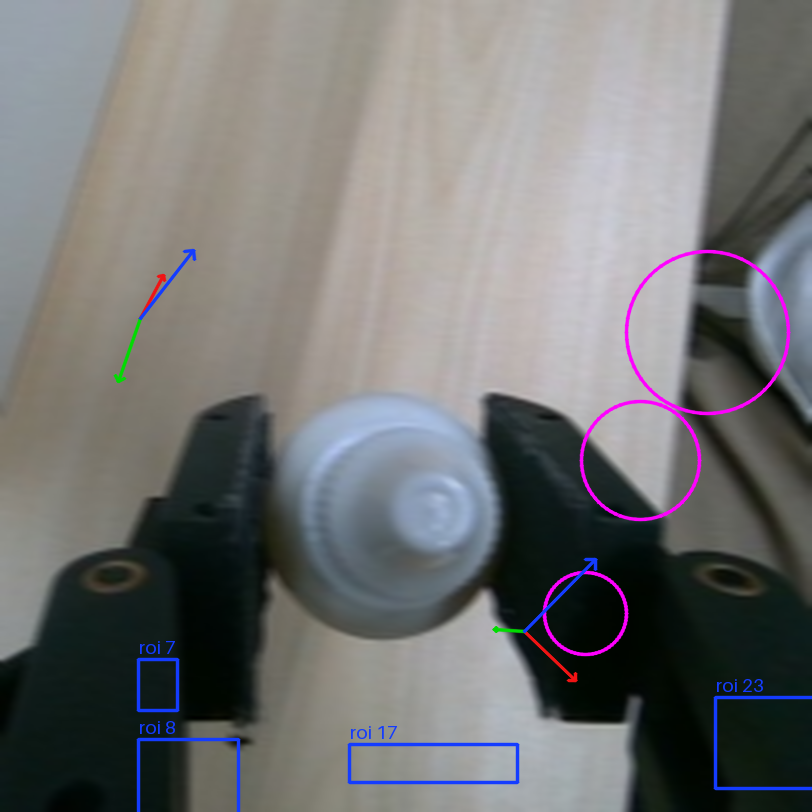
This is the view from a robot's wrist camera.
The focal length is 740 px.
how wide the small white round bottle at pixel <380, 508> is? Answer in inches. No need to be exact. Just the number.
1
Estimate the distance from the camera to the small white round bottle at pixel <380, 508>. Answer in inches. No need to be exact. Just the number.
3
